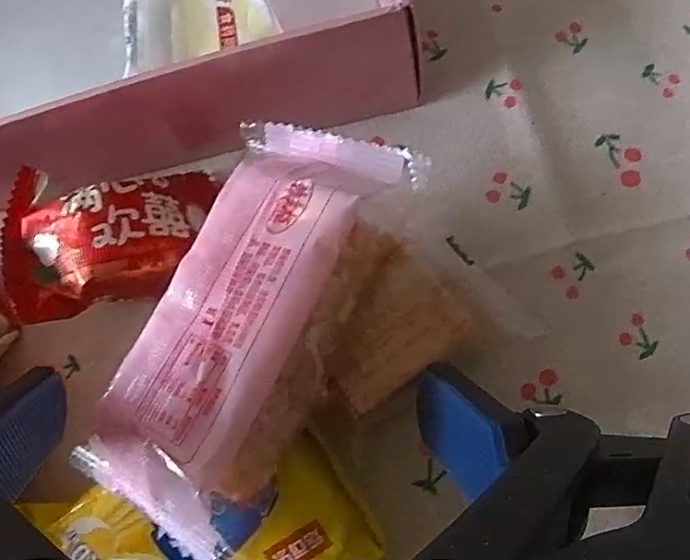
Camera-to-yellow packet @ (316, 525) range? Answer in cm. -> 15.3 centimetres
Which has the larger distance to the camera, the pink box @ (77, 156) or the point at (54, 411)? -> The pink box @ (77, 156)
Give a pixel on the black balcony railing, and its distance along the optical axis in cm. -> There isn't a black balcony railing in this view.
